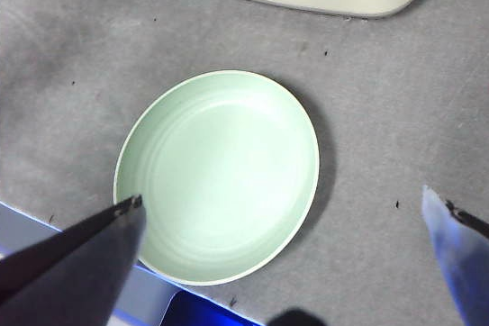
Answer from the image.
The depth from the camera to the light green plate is 388 millimeters.
